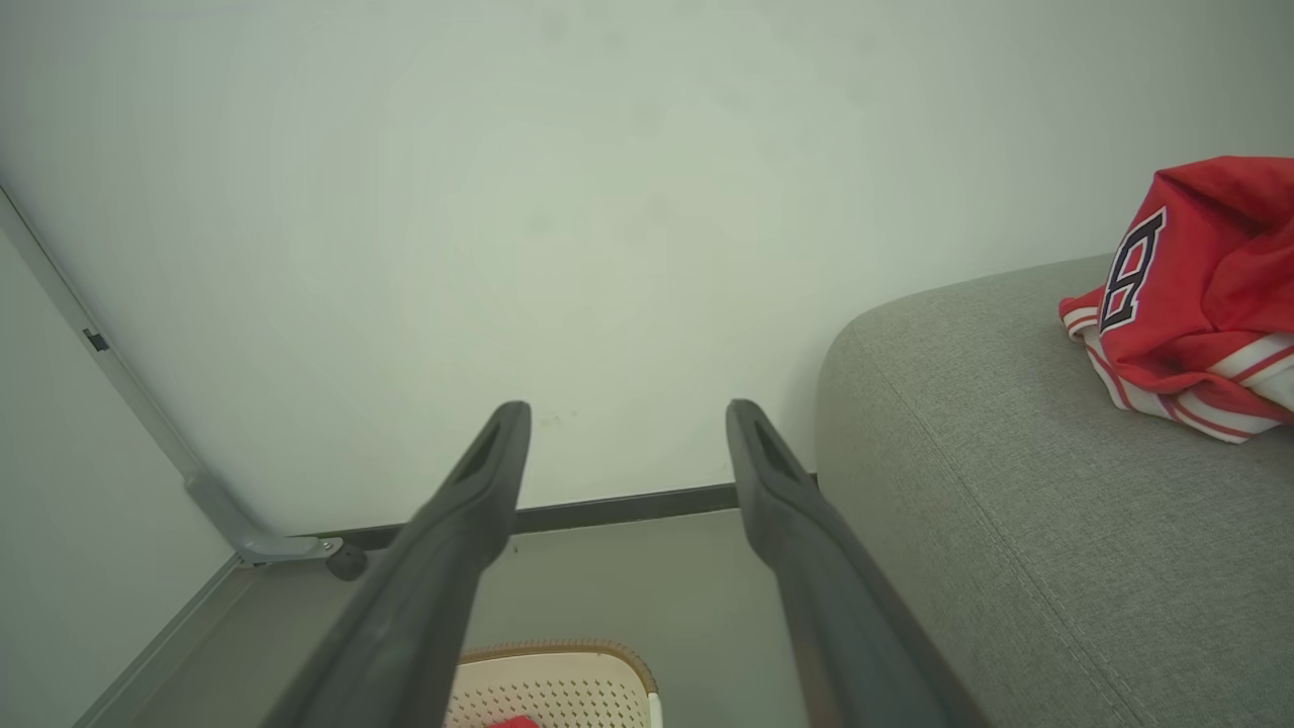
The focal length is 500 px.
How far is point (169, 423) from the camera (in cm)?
78.1
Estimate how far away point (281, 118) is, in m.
0.533
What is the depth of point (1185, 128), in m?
0.451
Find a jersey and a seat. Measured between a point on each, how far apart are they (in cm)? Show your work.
Jersey: at (1198, 294), depth ~ 23.0 cm
Seat: at (1010, 486), depth ~ 27.3 cm
Offset across the image ~ 12.1 cm
Depth offset = 27.3 - 23.0 = 4.3 cm
Distance = sqrt(offset across the image**2 + depth offset**2) = sqrt(12.1**2 + 4.3**2) = 12.8 cm
